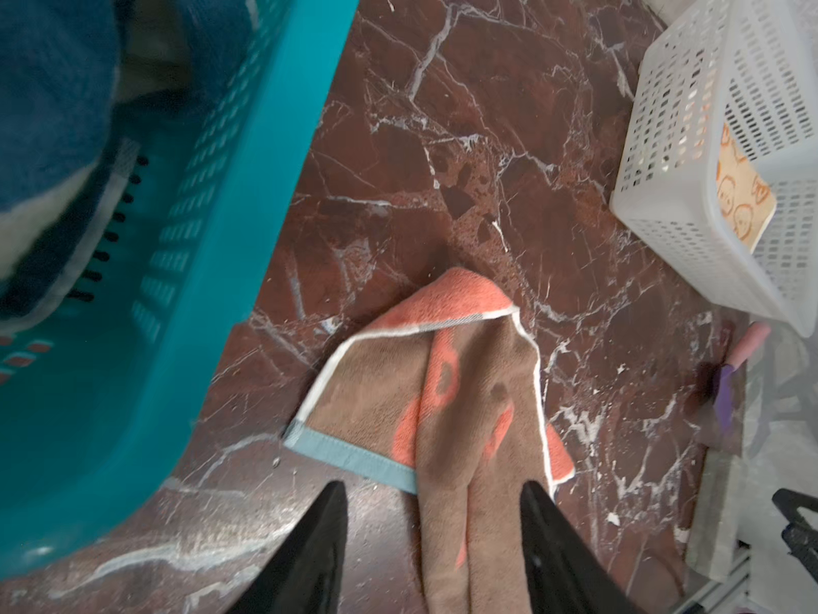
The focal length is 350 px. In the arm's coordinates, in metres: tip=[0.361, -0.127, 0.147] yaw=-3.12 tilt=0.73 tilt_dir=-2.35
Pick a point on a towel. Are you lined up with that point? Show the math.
Towel: at (421, 412)
Going straight down, the gripper lands at: (312, 402)
Offset right in the picture ≈ 0.076 m
Offset up in the picture ≈ -0.018 m
Picture right, in the arm's axes = (cos(yaw), sin(yaw)) = (cos(-3.12), sin(-3.12)) = (-1.000, -0.022)
Picture up, in the arm's axes = (-sin(yaw), cos(yaw)) = (0.022, -1.000)
Move = offset right · picture right + offset up · picture up = 0.076 · (-1.000, -0.022) + (-0.018) · (0.022, -1.000) = (-0.076, 0.016) m
Target = tip + move = (0.361, -0.127) + (-0.076, 0.016) = (0.285, -0.111) m
Distance to move = √((-0.076)² + 0.016²) = 0.078 m
Lined up (within 0.02 m)? 0.078 ≥ 0.02, so no
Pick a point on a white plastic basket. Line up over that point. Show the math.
White plastic basket: at (728, 65)
Going straight down, the gripper lands at: (312, 402)
Offset right in the picture ≈ 0.281 m
Offset up in the picture ≈ 0.225 m
Picture right, in the arm's axes = (cos(yaw), sin(yaw)) = (cos(-3.12), sin(-3.12)) = (-1.000, -0.022)
Picture up, in the arm's axes = (-sin(yaw), cos(yaw)) = (0.022, -1.000)
Move = offset right · picture right + offset up · picture up = 0.281 · (-1.000, -0.022) + 0.225 · (0.022, -1.000) = (-0.276, -0.231) m
Target = tip + move = (0.361, -0.127) + (-0.276, -0.231) = (0.085, -0.358) m
Distance to move = √((-0.276)² + (-0.231)²) = 0.360 m
Lined up to begin with (within 0.02 m)? 0.360 ≥ 0.02, so no
